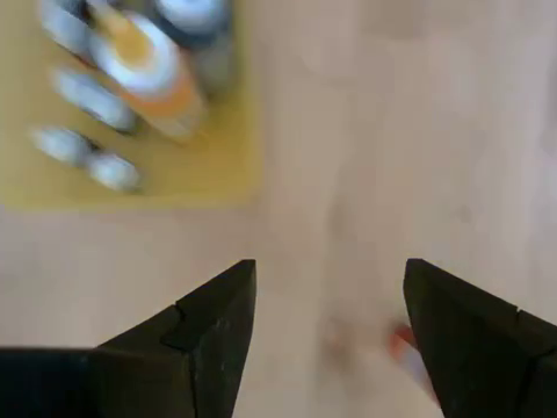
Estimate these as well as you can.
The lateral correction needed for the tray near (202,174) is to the left.
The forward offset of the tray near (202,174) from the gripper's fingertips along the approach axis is fourteen centimetres.
